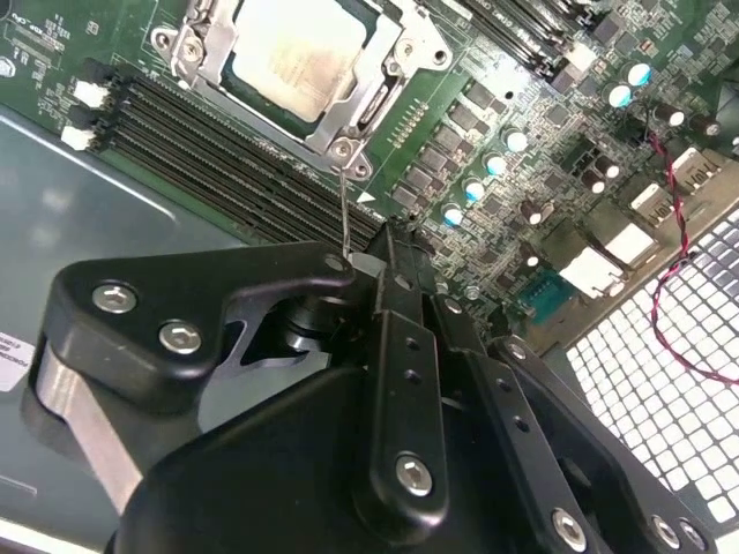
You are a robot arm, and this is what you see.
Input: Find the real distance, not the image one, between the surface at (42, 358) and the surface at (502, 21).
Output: ~0.177 metres
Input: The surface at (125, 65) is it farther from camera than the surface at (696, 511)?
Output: Yes
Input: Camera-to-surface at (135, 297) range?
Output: ~0.072 metres
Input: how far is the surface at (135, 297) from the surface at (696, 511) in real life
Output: ~0.158 metres
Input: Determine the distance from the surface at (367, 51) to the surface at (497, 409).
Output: ~0.142 metres
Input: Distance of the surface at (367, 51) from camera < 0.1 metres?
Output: No
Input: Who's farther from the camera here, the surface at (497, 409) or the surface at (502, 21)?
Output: The surface at (502, 21)
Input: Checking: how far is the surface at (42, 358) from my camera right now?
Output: ~0.071 metres
